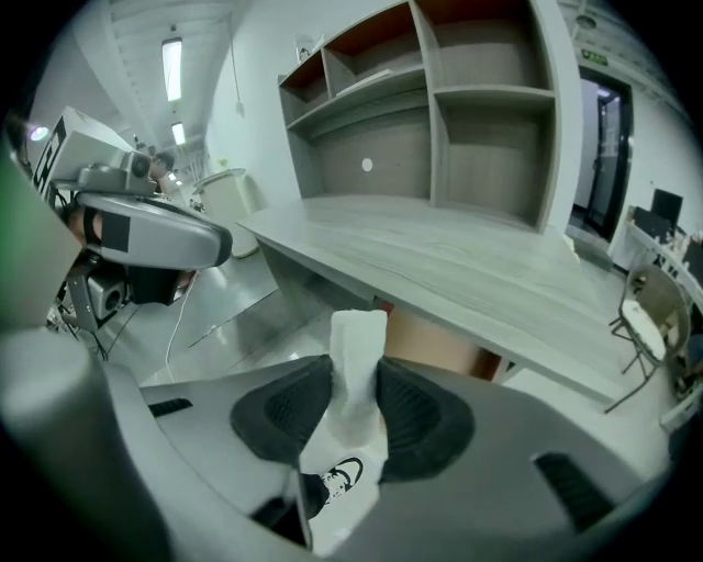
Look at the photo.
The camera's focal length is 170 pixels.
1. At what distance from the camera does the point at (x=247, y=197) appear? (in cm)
157.3 centimeters or so.
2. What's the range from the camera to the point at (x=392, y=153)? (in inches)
That's 18.2 inches.
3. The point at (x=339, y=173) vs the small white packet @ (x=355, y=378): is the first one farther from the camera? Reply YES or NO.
YES
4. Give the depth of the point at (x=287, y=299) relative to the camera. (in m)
About 0.872 meters from the camera.
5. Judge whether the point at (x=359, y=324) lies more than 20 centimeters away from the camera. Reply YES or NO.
NO
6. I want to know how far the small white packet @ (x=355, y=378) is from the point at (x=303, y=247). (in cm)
My estimate is 21.7 centimeters.
